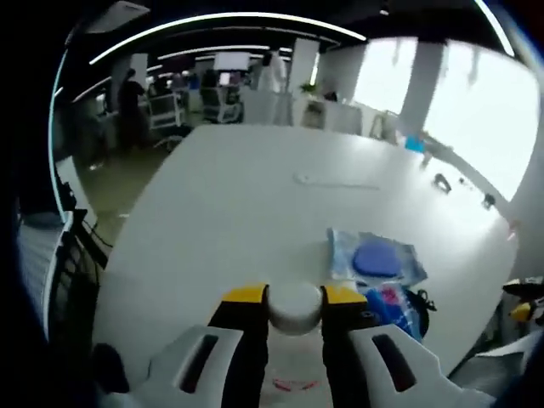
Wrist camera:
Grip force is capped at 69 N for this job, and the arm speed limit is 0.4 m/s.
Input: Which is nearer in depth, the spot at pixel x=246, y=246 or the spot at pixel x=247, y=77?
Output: The spot at pixel x=246, y=246
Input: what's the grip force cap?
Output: 69 N
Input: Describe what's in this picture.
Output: A gripper holds a white round object over a large white table in an office, with packets and a few small items on the table and chairs and bright windows behind.
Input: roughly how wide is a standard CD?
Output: 12 cm across
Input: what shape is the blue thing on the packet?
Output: rounded oval
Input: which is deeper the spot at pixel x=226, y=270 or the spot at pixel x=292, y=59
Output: The spot at pixel x=292, y=59
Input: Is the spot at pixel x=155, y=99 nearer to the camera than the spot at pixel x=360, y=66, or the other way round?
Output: The spot at pixel x=155, y=99
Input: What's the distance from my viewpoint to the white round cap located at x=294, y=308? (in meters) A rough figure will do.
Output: Roughly 0.08 m
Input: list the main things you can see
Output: gripper, white table, plastic packets, thin white stick-like item, office chairs, windows, ceiling lights
